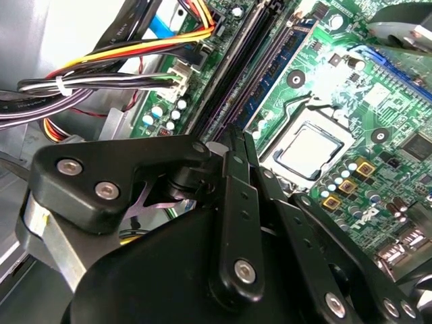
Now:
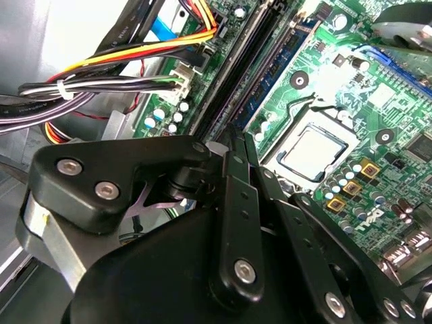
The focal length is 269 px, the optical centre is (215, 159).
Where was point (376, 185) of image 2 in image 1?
[372, 184]
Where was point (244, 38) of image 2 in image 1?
[241, 37]
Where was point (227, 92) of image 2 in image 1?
[224, 90]
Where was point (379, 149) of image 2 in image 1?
[374, 148]
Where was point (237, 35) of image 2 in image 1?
[235, 34]
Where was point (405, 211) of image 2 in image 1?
[400, 210]
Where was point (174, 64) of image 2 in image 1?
[172, 62]
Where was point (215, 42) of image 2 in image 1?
[213, 40]
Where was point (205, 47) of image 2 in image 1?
[203, 45]
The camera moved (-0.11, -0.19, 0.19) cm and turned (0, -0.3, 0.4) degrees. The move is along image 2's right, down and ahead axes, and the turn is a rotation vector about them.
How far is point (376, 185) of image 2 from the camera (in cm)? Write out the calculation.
In image 1: (372, 184)
Lens distortion: small
Without the rotation = (372, 184) rotated by (0, 0.3, -0.4) degrees = (374, 183)
Disparity in x = 374 − 376 = -2 px, too small to triangulate
Depth by eye ≈ 20.8 cm
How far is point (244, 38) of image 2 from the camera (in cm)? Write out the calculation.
In image 1: (241, 37)
Lens distortion: small
Without the rotation = (241, 37) rotated by (0, 0.3, -0.4) degrees = (242, 37)
Disparity in x = 242 − 244 = -2 px, too small to triangulate
Depth by eye ≈ 15.8 cm
